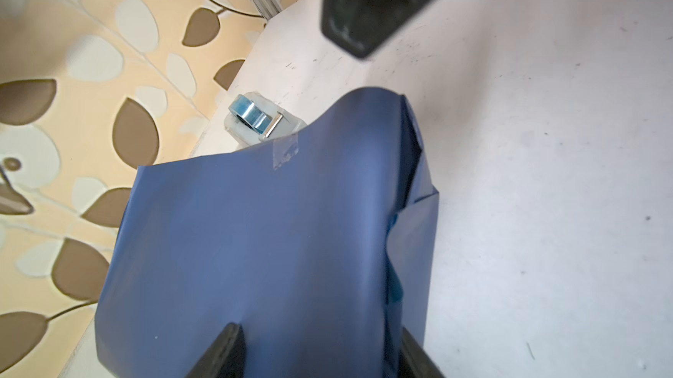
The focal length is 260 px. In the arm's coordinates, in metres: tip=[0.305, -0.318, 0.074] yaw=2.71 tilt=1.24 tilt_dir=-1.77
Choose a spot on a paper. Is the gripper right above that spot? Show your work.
Paper: at (270, 244)
Going straight down, the gripper lands at: (318, 339)
Gap right in the picture ~ -0.017 m
Gap up in the picture ~ 0.036 m
Picture right, in the arm's axes = (cos(yaw), sin(yaw)) = (cos(2.71), sin(2.71)) = (-0.908, 0.418)
Picture up, in the arm's axes = (-sin(yaw), cos(yaw)) = (-0.418, -0.908)
Move = gap right * picture right + gap up * picture up = -0.017 * (-0.908, 0.418) + 0.036 * (-0.418, -0.908) = (0.000, -0.040) m
New position = tip + move = (0.305, -0.318) + (0.000, -0.040) = (0.305, -0.358) m
Length of the move = sqrt(0.000**2 + (-0.040)**2) = 0.040 m
Lined up (within 0.02 m)? 0.040 >= 0.02, so no
